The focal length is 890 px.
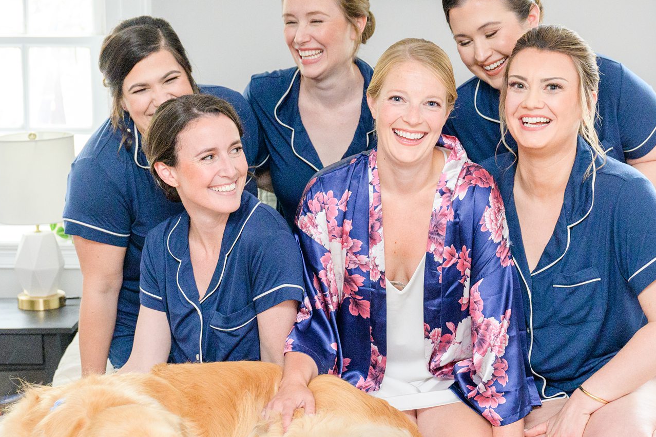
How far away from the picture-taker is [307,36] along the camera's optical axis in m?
2.38

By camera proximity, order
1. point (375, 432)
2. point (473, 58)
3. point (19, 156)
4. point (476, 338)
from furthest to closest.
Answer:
point (19, 156), point (473, 58), point (476, 338), point (375, 432)

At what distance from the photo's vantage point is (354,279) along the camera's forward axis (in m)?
2.03

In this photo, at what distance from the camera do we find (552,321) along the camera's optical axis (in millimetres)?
2014

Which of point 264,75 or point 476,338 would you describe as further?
point 264,75

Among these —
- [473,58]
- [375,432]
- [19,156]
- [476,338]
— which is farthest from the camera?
[19,156]

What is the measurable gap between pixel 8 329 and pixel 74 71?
1125mm

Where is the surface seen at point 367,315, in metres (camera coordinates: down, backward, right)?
(0.22, -2.04, 0.09)

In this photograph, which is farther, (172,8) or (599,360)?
(172,8)

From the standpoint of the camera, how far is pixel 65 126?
3494 mm

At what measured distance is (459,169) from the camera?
79.3 inches

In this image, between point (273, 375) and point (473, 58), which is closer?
point (273, 375)

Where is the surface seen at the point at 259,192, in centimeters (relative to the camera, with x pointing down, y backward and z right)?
(-8, -278, -21)

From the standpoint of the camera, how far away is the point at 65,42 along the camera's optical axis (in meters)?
3.42

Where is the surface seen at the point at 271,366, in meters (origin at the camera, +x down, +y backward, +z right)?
(0.31, -1.89, -0.12)

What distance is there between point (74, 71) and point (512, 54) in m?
2.02

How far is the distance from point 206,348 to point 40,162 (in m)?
1.14

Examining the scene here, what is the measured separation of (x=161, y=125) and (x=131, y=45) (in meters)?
0.30

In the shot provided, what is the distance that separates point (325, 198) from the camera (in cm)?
206

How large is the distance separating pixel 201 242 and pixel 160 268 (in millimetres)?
117

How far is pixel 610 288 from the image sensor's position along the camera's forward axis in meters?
2.00

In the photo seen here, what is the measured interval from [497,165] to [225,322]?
759 mm

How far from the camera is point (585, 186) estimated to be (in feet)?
6.55
